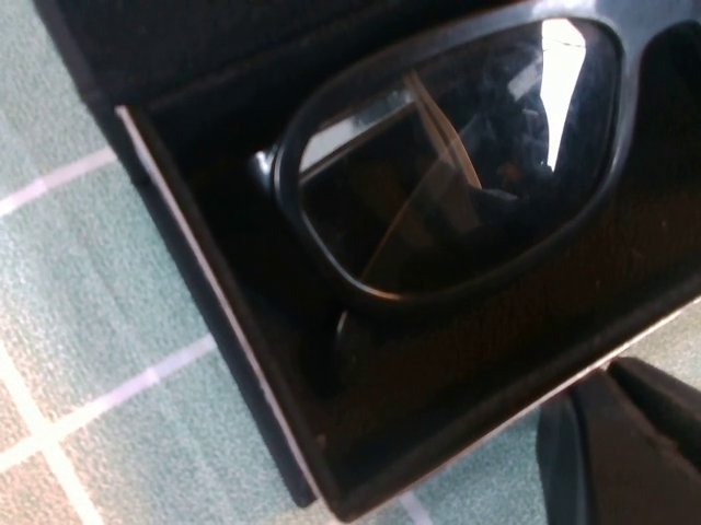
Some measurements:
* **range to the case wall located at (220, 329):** 11.7 centimeters
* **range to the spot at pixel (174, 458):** 11.4 centimeters
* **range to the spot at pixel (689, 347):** 12.6 centimeters
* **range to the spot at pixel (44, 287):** 11.7 centimeters
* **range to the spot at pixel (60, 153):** 12.1 centimeters
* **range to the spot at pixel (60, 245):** 11.8 centimeters
